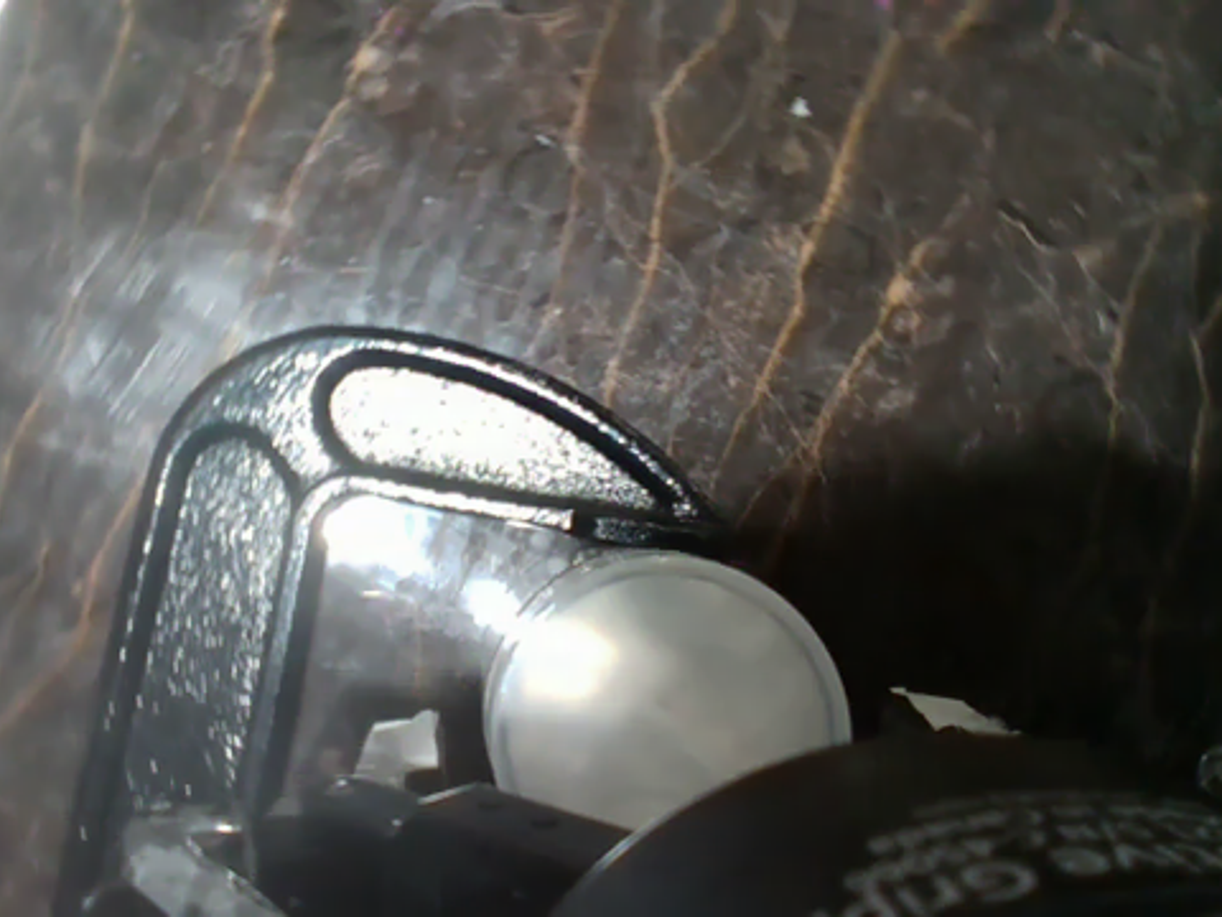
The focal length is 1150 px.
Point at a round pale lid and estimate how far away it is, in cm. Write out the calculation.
Position in the image: (665, 686)
Edge pixels: (488, 745), (801, 616)
Span in the image = √((801 - 488)² + (745 - 616)²) = 339 px
True span ≈ 6.4 cm
Depth = focal length · true span / span in the image = 1150 · 6.4 / 339 = 21.7 cm
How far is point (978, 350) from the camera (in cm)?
29.2
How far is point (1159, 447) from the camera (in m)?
0.291
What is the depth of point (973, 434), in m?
0.291
